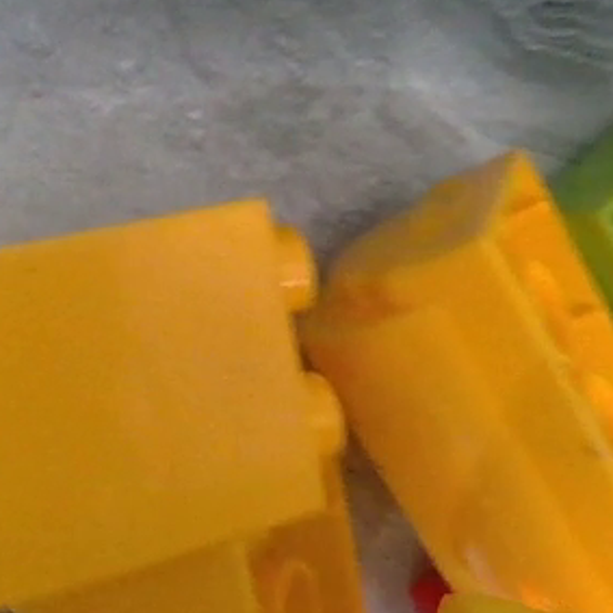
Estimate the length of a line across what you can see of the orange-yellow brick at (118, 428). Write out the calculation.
Actual span ≈ 3.1 cm
Opposite edges: (74, 234), (149, 565)
Span in the image = √((149 − 74)² + (565 − 234)²) = 339 px
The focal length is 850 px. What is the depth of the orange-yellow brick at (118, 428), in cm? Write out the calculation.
Depth = focal length × actual span ÷ span in the image = 850 × 3.1 ÷ 339 = 7.8 cm
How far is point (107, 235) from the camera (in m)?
0.08
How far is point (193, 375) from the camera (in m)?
0.08
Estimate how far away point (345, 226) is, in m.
0.12
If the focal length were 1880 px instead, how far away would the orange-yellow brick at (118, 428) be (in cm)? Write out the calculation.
Depth = focal length × actual span ÷ span in the image = 1880 × 3.1 ÷ 339 = 17.2 cm
